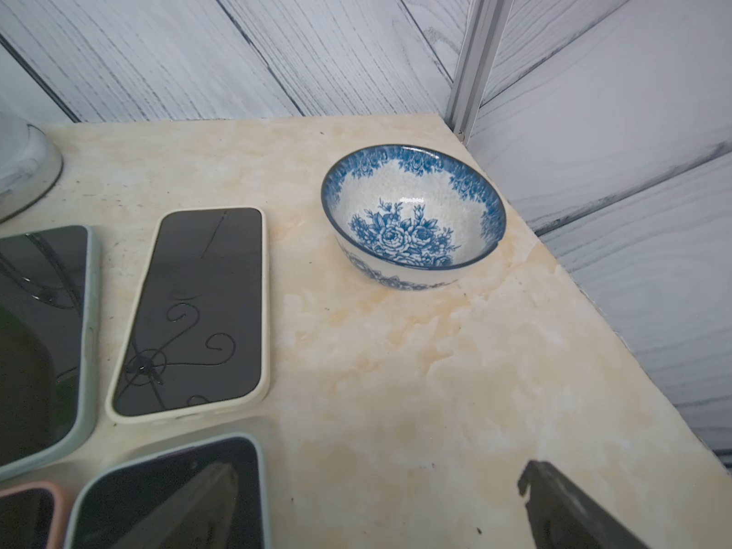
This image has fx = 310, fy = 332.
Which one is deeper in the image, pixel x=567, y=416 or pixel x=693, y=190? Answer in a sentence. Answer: I'd go with pixel x=693, y=190.
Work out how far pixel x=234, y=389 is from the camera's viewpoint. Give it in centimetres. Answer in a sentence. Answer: I'd say 16.4 centimetres.
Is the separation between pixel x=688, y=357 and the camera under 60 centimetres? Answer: yes
